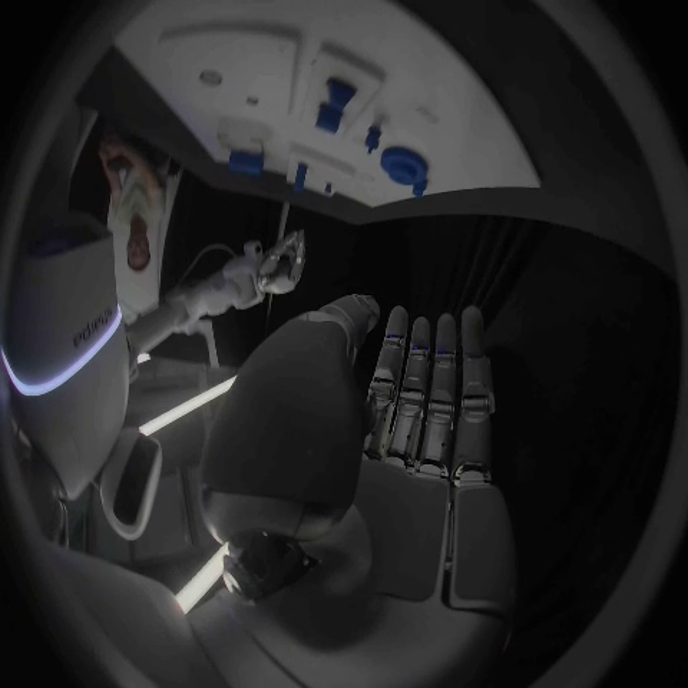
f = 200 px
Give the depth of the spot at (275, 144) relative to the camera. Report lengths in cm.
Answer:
23.9cm
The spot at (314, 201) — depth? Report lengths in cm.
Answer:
57.1cm
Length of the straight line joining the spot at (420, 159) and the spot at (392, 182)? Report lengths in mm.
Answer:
111mm
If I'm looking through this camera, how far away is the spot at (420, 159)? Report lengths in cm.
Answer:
18.7cm
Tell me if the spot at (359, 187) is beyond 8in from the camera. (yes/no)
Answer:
yes
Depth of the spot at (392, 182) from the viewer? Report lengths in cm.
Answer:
28.8cm
